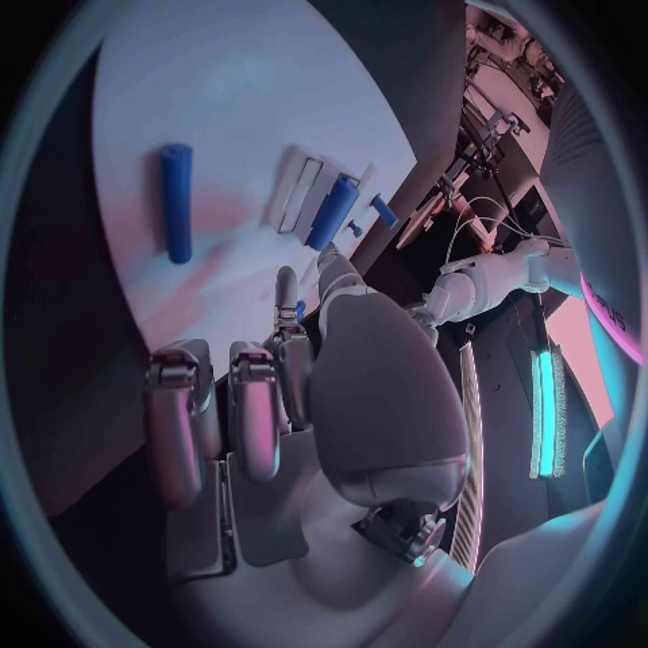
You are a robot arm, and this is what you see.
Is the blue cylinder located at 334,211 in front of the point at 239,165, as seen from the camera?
no
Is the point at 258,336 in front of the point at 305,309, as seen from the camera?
yes
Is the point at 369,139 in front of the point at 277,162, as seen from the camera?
no
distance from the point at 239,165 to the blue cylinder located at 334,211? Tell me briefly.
It comes to 8.4 centimeters.
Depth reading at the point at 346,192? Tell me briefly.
It's 13.2 centimeters away.
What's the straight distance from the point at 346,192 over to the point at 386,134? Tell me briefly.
About 9.6 centimeters.
